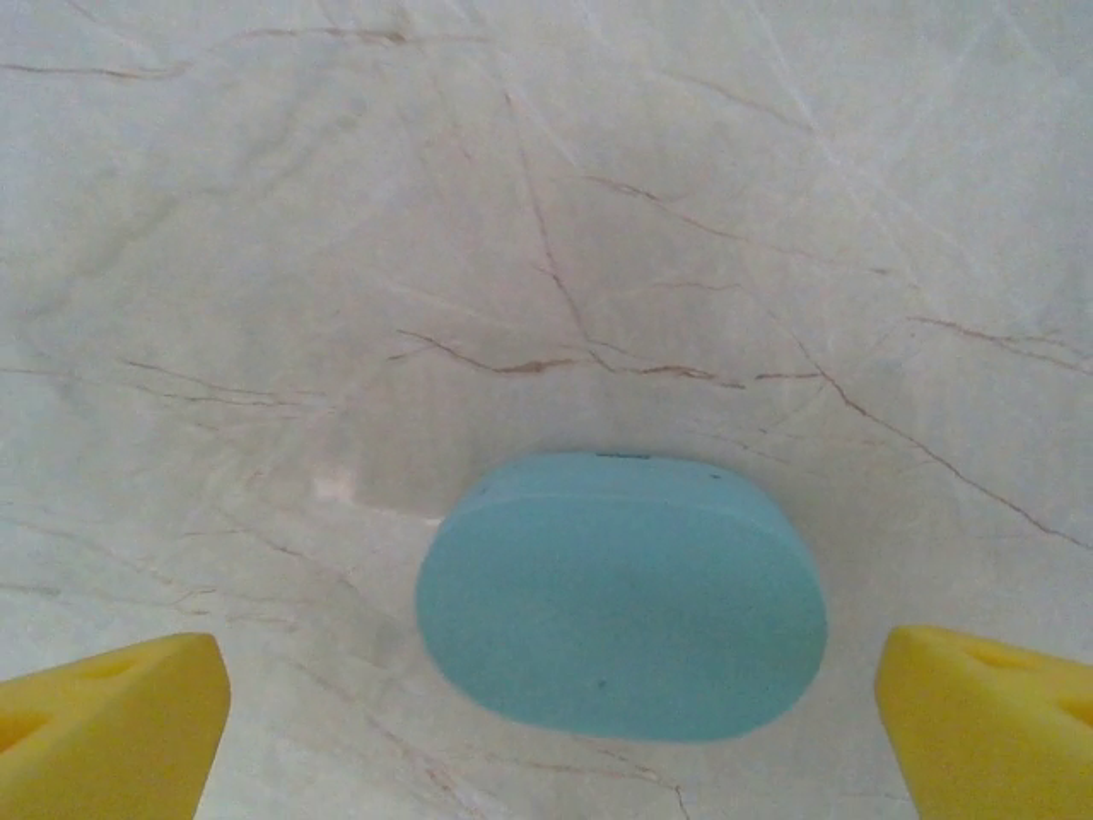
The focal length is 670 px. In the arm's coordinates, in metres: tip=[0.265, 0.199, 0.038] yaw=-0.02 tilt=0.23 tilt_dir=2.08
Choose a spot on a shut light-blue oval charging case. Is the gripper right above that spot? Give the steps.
Shut light-blue oval charging case: pixel (624, 595)
Going straight down, the gripper lands at: (552, 645)
Error right in the image ≈ 0.010 m
Error up in the image ≈ 0.009 m
Image right, in the arm's axes = (cos(yaw), sin(yaw)) = (cos(-0.02), sin(-0.02)) = (1.000, -0.020)
Image up, in the arm's axes = (-sin(yaw), cos(yaw)) = (0.020, 1.000)
Move = error right × image right + error up × image up = 0.010 × (1.000, -0.020) + 0.009 × (0.020, 1.000) = (0.010, 0.009) m
New position = tip + move = (0.265, 0.199) + (0.010, 0.009) = (0.275, 0.208) m
Length of the move = √(0.010² + 0.009²) = 0.013 m
Lined up (within 0.02 m)? 0.013 < 0.02, so yes
